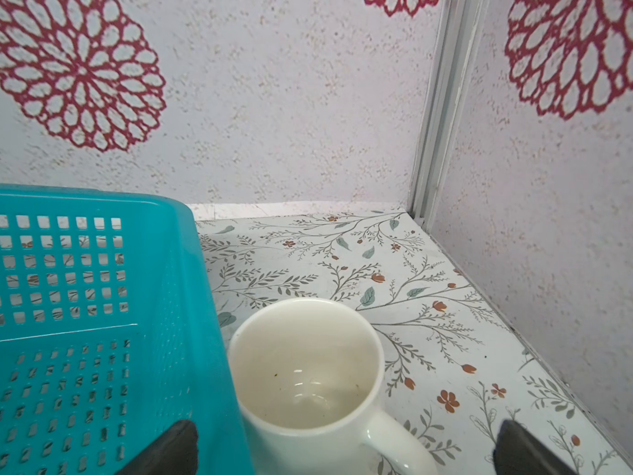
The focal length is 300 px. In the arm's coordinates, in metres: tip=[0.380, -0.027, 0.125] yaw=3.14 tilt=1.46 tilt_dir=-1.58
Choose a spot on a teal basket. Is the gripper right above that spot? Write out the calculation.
Teal basket: at (71, 346)
Spot straight below the gripper: below the image
Gap right in the image ≈ -0.215 m
Gap up in the image ≈ 0.122 m
Image right, in the arm's axes = (cos(yaw), sin(yaw)) = (cos(3.14), sin(3.14)) = (-1.000, 0.002)
Image up, in the arm's axes = (-sin(yaw), cos(yaw)) = (-0.002, -1.000)
Move = gap right × image right + gap up × image up = -0.215 × (-1.000, 0.002) + 0.122 × (-0.002, -1.000) = (0.215, -0.122) m
New position = tip + move = (0.380, -0.027) + (0.215, -0.122) = (0.595, -0.149) m
Distance to move = √(0.215² + (-0.122)²) = 0.247 m
Lined up (within 0.02 m)? 0.247 ≥ 0.02, so no
